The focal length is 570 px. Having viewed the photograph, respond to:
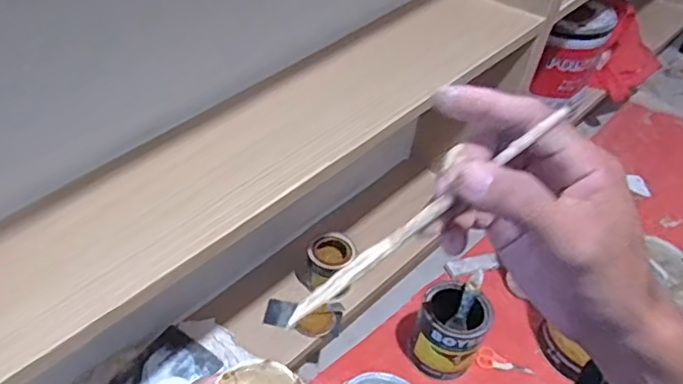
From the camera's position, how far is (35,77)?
26.00 inches

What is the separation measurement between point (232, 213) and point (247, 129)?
201 mm

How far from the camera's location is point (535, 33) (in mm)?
858

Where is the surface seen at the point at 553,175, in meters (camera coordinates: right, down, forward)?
(0.103, -0.007, 0.305)

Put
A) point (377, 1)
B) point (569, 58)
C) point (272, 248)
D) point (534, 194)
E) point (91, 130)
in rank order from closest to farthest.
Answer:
point (534, 194) → point (91, 130) → point (377, 1) → point (272, 248) → point (569, 58)

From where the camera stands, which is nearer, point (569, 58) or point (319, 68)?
point (319, 68)

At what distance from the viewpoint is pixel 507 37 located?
81.4 cm

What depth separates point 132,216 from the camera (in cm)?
58.9

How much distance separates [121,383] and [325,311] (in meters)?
0.310

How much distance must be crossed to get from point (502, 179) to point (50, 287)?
0.423 meters

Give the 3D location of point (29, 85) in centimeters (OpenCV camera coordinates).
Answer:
(-37.8, -12.8, 65.8)

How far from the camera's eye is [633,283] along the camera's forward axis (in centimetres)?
28.4

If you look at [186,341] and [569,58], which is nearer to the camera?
[186,341]

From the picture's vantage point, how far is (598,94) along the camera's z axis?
4.466ft

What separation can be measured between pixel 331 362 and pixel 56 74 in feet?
1.932

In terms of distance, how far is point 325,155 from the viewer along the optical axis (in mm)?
620

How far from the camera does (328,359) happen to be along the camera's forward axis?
0.929m

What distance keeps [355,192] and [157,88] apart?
1.267 feet

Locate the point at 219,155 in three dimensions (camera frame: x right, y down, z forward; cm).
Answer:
(-15.0, -4.2, 68.0)

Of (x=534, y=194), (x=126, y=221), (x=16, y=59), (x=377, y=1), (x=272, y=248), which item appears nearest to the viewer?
(x=534, y=194)

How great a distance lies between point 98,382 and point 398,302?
534 mm

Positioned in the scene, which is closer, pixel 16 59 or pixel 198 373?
pixel 16 59

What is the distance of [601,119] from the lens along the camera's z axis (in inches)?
60.26
